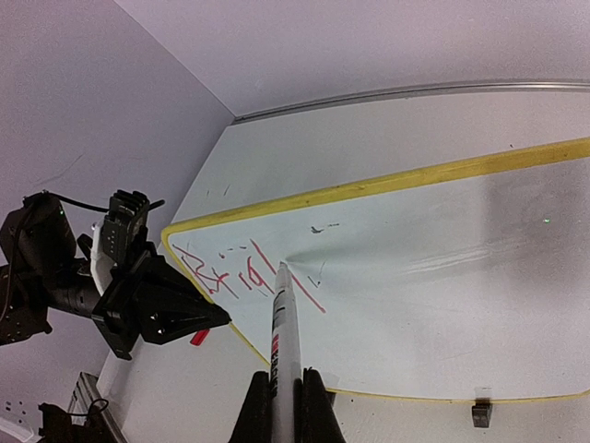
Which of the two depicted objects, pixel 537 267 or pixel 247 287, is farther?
pixel 247 287

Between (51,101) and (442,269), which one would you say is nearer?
(442,269)

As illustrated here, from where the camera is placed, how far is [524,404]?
0.184 m

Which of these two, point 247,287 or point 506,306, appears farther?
point 247,287

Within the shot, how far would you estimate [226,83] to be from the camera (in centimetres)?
68.2

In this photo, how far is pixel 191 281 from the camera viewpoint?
0.243 m

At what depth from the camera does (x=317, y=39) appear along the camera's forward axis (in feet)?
1.532

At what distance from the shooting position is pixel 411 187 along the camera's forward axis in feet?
0.383

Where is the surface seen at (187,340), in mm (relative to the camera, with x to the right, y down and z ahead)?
(-160, 187, 464)

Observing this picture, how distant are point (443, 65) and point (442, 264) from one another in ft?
1.340

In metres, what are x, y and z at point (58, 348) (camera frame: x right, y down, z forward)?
(-0.500, 0.275, 0.529)

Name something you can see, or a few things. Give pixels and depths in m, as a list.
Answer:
- white marker (284, 323): 0.118 m

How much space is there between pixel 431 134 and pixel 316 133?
0.210 meters

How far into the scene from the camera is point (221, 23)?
1.663 feet

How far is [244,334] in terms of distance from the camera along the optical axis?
266mm

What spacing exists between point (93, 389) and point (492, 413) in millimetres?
728

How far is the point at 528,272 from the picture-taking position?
0.114 metres

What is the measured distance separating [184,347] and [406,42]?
1.898 feet
